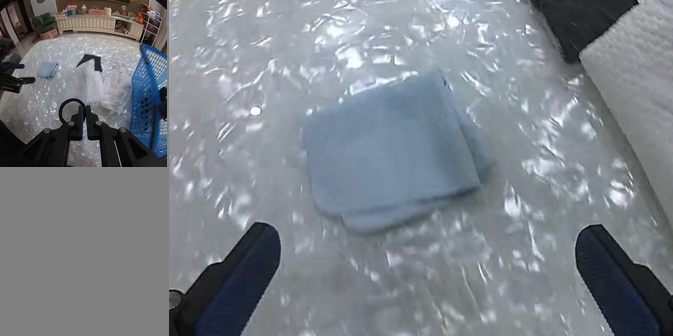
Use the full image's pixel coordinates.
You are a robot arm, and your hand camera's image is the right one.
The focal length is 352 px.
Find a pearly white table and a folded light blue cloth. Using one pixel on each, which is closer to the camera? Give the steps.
Pearly white table: at (203, 36), depth: about 23.3 cm
Folded light blue cloth: at (392, 150), depth: about 19.0 cm
Compare the depths: 19.0 < 23.3
Closer to the camera: folded light blue cloth
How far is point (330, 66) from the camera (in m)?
0.217
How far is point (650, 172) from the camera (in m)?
0.165
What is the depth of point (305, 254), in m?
0.166
